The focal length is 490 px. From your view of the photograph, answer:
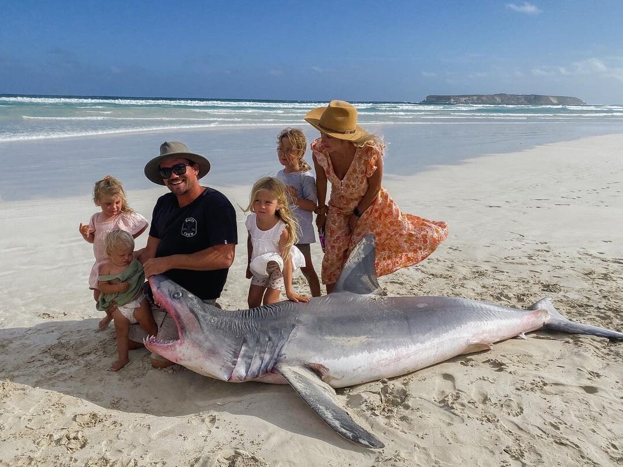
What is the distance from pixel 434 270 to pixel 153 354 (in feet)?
11.9

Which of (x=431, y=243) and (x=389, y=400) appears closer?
(x=389, y=400)

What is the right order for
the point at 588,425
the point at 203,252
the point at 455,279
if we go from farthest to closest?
1. the point at 455,279
2. the point at 203,252
3. the point at 588,425

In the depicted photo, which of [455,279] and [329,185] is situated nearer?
[455,279]

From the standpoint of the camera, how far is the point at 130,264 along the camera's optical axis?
13.9 feet

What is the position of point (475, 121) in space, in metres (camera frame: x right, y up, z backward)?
(11.25, 7.69, -33.62)

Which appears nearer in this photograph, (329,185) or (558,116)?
(329,185)

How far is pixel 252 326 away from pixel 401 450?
143 centimetres

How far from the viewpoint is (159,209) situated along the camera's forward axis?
450cm

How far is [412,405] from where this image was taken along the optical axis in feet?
11.1

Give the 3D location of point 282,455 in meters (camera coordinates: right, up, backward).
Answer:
(-0.17, -1.30, -2.88)

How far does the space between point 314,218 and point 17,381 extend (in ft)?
16.7

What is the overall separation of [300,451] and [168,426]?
897 millimetres

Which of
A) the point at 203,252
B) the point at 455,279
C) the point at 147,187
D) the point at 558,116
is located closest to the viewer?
the point at 203,252

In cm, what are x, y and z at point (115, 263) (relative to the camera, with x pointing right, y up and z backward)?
(-167, -25, -418)

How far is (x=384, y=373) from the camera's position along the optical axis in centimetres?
375

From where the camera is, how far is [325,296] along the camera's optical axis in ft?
13.6

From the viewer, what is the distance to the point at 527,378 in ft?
12.1

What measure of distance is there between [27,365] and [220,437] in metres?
2.13

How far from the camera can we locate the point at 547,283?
5688 millimetres

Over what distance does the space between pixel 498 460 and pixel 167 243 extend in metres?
3.00

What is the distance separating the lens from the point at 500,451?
2912 mm

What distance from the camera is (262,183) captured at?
421cm
